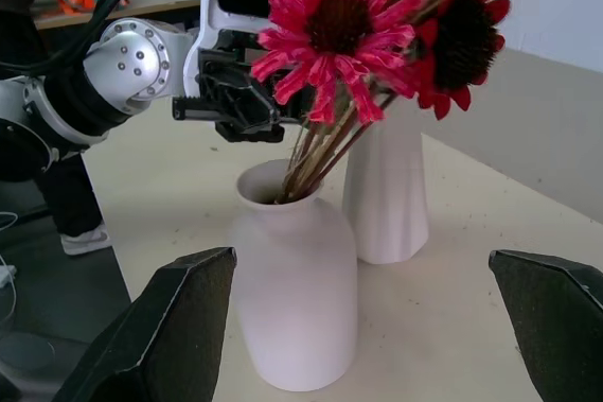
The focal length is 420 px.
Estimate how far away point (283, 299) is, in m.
0.226
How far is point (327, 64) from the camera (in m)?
0.121
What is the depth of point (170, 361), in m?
0.063
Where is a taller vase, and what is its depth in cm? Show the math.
Position in the image: (386, 193)
Edge pixels: (345, 184), (424, 178)
Span in the image = √((424 - 345)² + (184 - 178)²) = 79 px
Actual span ≈ 6.4 cm
Distance = focal length · actual span / span in the image = 420 · 6.4 / 79 = 34.0 cm
